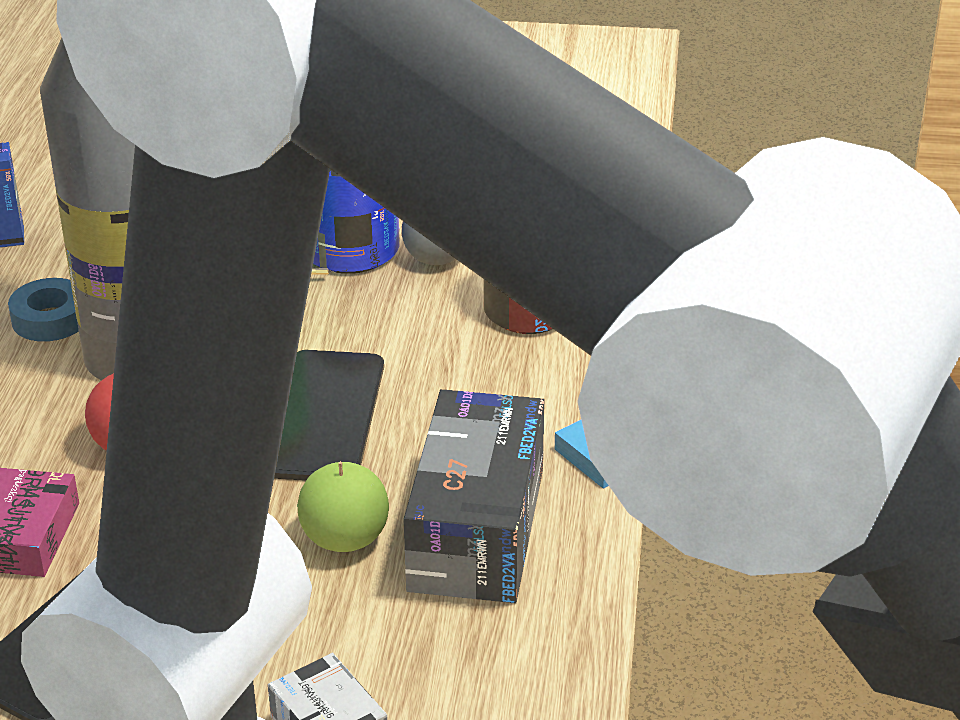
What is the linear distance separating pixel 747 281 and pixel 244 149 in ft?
0.686

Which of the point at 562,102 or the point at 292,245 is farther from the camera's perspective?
the point at 292,245

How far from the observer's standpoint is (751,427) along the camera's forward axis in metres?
0.587

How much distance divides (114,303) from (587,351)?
780mm

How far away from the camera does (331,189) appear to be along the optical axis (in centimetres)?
148.5

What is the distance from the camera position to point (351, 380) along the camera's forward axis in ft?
4.622

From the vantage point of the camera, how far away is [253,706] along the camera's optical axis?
1009 millimetres

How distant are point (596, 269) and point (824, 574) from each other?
5.821 ft

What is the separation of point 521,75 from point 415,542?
60.3 cm

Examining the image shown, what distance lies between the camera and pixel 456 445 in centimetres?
125.6

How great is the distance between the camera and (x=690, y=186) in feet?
2.046

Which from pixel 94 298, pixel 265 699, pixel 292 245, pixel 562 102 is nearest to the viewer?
pixel 562 102

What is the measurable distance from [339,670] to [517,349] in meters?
0.388

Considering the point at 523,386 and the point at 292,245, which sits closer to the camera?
the point at 292,245

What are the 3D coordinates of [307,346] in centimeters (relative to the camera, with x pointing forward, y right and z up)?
(145.8, -13.4, 1.0)

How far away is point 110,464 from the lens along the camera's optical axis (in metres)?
0.878

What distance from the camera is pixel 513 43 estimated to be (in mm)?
660

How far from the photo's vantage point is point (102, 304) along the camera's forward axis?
1375 mm

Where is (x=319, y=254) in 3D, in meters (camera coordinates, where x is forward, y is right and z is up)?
(1.528, -0.131, 0.086)

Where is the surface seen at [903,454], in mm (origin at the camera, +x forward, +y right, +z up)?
(587, 132, -30)

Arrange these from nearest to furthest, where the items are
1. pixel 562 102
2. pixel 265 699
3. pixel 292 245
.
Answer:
pixel 562 102, pixel 292 245, pixel 265 699

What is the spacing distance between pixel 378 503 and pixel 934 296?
0.678 metres
